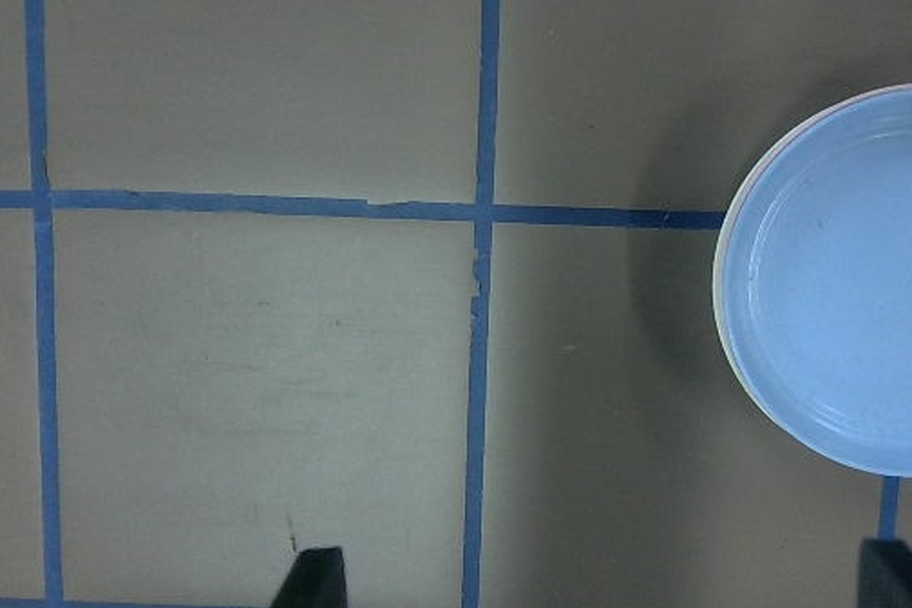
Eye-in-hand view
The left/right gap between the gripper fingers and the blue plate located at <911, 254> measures 19 centimetres to the right.
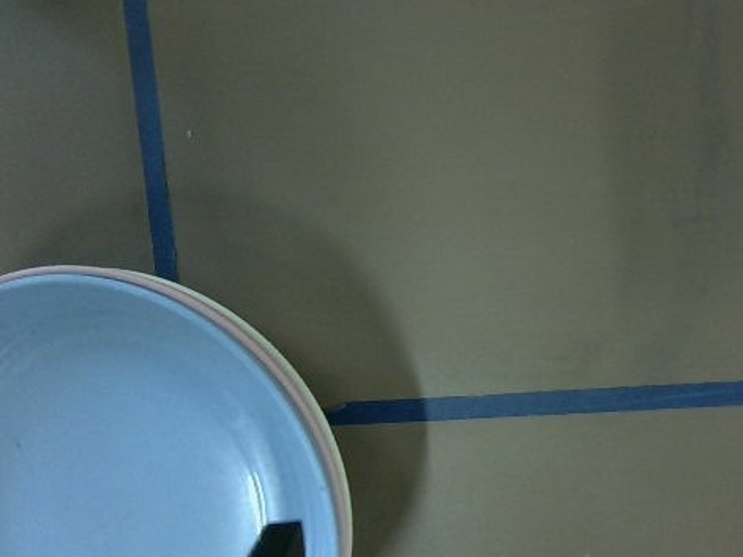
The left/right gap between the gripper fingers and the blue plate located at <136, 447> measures 15 centimetres to the left.
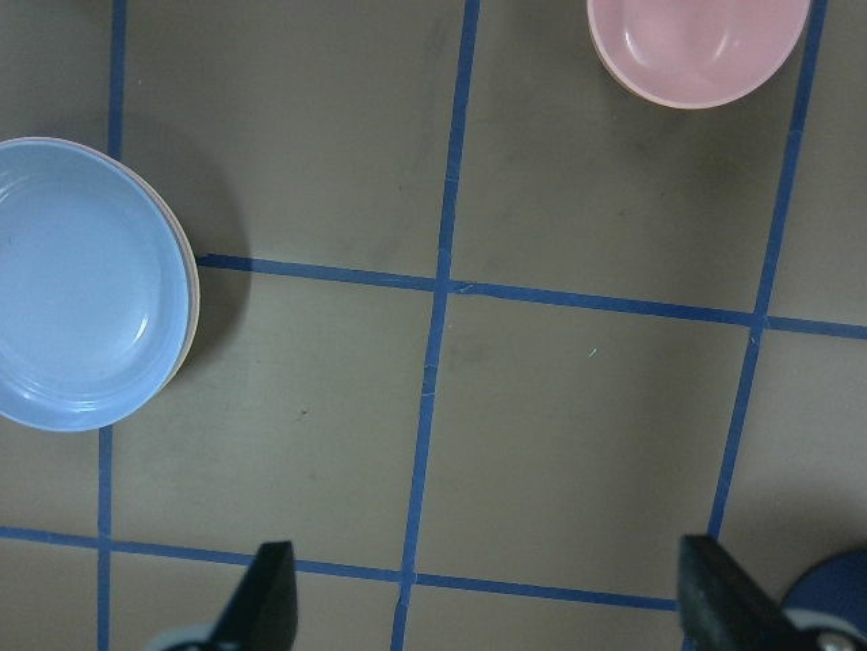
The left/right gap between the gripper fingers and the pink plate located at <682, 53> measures 15 centimetres to the right.
